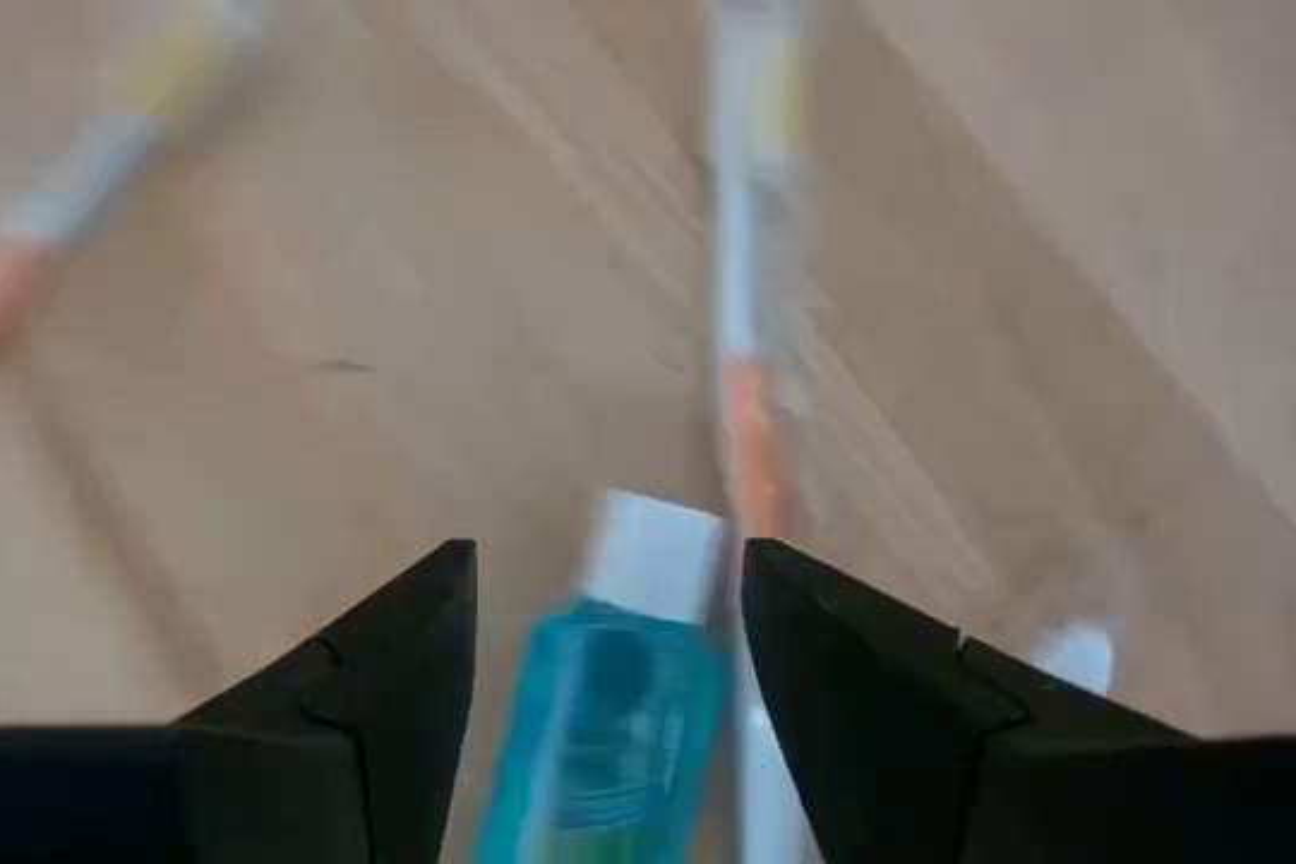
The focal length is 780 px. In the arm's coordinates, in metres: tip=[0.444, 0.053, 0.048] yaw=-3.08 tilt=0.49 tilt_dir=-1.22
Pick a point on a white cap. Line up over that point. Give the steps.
White cap: at (651, 567)
Spot straight below the gripper: (617, 558)
Gap right in the image ≈ 0.006 m
Gap up in the image ≈ -0.001 m
Image right, in the arm's axes = (cos(yaw), sin(yaw)) = (cos(-3.08), sin(-3.08)) = (-0.998, -0.062)
Image up, in the arm's axes = (-sin(yaw), cos(yaw)) = (0.062, -0.998)
Move = gap right * image right + gap up * image up = 0.006 * (-0.998, -0.062) + (-0.001) * (0.062, -0.998) = (-0.006, 0.001) m
Goal = tip + move = (0.444, 0.053) + (-0.006, 0.001) = (0.438, 0.054) m
Length of the move = sqrt((-0.006)^2 + 0.001^2) = 0.006 m
Lined up to begin with (within 0.02 m)? 0.006 < 0.02, so yes
